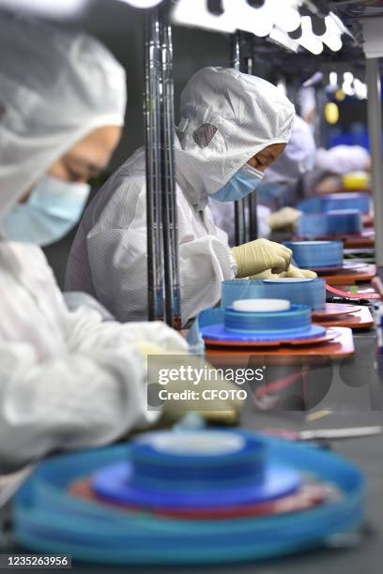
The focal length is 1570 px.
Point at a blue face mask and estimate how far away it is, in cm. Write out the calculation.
Location: (239, 185)
Endpoints: (216, 199), (262, 172)
Span in pixels = sqrt((262 - 216)^2 + (199 - 172)^2) = 53 px
True span ≈ 12.2 cm
Distance = focal length * true span / span in pixels = 1570 * 12.2 / 53 = 361.4 cm
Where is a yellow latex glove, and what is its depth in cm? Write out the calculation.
Location: (176, 385)
Endpoints: (137, 342), (234, 422)
Span in pixels = sqrt((234 - 137)^2 + (422 - 342)^2) = 126 px
True span ≈ 18.2 cm
Distance = focal length * true span / span in pixels = 1570 * 18.2 / 126 = 226.8 cm
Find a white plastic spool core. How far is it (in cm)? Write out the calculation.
Location: (197, 443)
Endpoints: (145, 441), (244, 443)
Span in pixels = sqrt((244 - 145)^2 + (443 - 441)^2) = 99 px
True span ≈ 12.2 cm
Distance = focal length * true span / span in pixels = 1570 * 12.2 / 99 = 193.5 cm
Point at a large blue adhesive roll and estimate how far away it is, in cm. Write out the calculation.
Location: (174, 535)
Endpoints: (16, 521), (362, 506)
Span in pixels = sqrt((362 - 16)^2 + (521 - 506)^2) = 346 px
True span ≈ 40.7 cm
Distance = focal length * true span / span in pixels = 1570 * 40.7 / 346 = 184.7 cm
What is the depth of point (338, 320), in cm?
318.2
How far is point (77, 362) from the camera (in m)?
2.12
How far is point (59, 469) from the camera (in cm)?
195.7
